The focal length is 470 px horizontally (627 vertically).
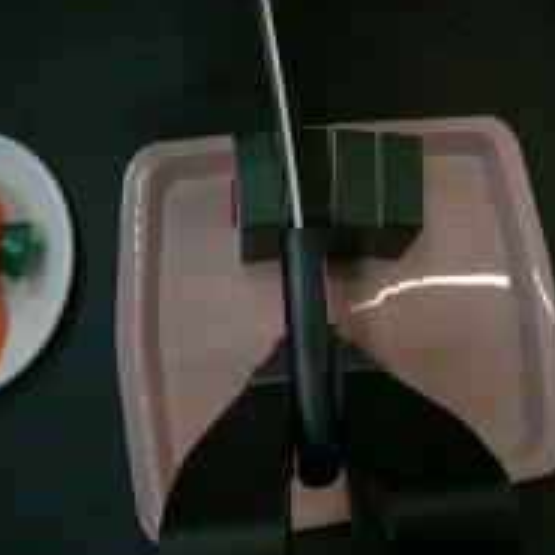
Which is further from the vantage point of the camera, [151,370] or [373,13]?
[373,13]

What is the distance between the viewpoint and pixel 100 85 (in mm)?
239

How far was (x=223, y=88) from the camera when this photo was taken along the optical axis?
24.3cm

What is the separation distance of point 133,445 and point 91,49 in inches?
5.84

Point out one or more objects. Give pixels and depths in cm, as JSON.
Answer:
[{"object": "sushi roll", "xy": [325, 181], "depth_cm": 19.6}, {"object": "round dish", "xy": [49, 304], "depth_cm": 21.1}, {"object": "pink board", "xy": [460, 337], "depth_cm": 22.8}]

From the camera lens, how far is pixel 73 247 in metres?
0.219

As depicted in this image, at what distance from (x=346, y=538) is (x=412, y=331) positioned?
0.080 meters

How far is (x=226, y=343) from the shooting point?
0.719 feet

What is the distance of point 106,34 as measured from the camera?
0.244m

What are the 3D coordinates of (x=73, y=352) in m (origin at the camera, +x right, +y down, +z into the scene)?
(-0.092, 0.026, 0.216)

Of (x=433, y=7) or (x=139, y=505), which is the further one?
(x=433, y=7)

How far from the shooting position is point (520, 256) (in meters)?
0.231

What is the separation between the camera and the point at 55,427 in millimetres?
210

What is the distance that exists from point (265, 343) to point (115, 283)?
73mm

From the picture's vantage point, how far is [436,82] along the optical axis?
9.97 inches

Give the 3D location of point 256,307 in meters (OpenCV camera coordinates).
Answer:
(-0.010, 0.011, 0.223)

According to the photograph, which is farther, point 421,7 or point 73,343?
point 421,7

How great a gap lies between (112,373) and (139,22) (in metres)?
0.134
